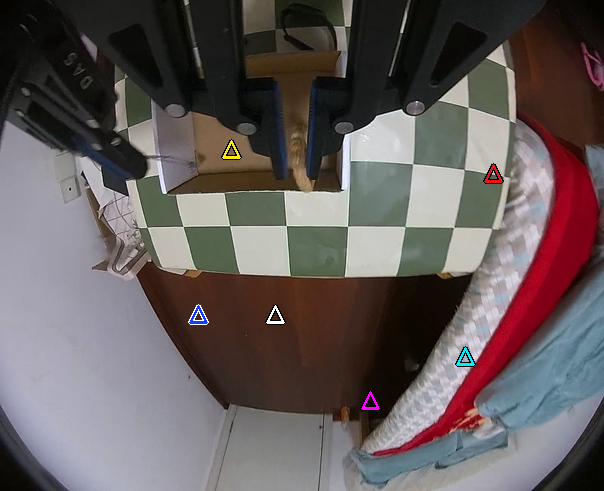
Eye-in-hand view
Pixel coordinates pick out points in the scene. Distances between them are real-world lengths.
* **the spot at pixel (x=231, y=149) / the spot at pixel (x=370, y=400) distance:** 194.2 centimeters
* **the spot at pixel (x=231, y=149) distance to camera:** 25.3 centimeters
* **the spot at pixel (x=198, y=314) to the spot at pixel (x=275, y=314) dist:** 43.4 centimeters
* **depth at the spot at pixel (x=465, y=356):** 39.0 centimeters
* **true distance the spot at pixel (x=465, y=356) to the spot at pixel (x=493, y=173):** 43.3 centimeters
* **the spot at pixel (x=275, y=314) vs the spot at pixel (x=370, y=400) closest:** The spot at pixel (x=275, y=314)
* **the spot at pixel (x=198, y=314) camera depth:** 108.6 centimeters
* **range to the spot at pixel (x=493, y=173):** 22.4 centimeters
